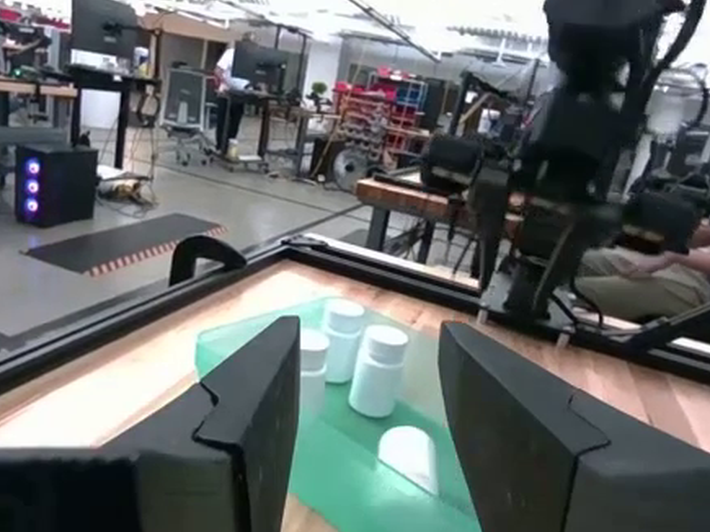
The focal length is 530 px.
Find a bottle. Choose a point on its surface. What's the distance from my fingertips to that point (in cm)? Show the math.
Where the fingertips would meet: pixel (377, 348), depth ≈ 11.0 cm
Bottle: pixel (384, 343), depth ≈ 44.8 cm
Ahead = object depth − fingertip depth = 44.8 − 11.0 = 33.8 cm
Right of the fingertips ≈ 3.7 cm
Down from the fingertips ≈ 5.5 cm
Straight-line distance = √(ahead² + right² + down²) = √(33.8² + 3.7² + 5.5²) = 34.4 cm
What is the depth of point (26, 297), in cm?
240.4
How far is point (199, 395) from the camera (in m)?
0.073
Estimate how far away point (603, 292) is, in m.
1.457
